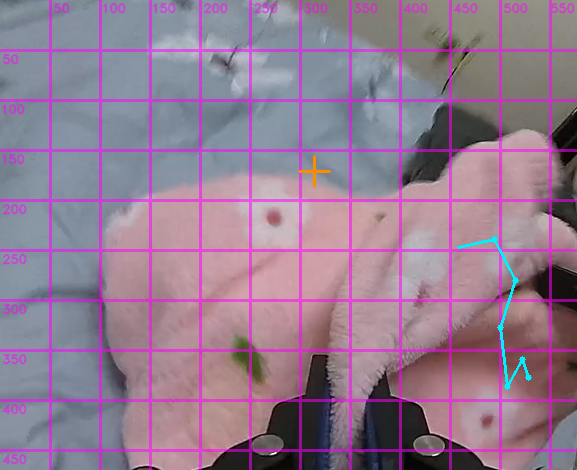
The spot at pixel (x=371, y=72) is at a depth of 0.7 meters.
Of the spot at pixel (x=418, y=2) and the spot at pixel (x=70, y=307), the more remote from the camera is the spot at pixel (x=418, y=2).
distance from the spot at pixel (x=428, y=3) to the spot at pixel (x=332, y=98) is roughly 1.5 meters
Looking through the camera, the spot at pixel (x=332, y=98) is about 0.5 meters away.
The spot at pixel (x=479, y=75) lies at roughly 1.6 meters from the camera.
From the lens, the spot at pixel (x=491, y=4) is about 1.4 meters away.
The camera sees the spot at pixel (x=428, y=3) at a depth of 1.5 meters.
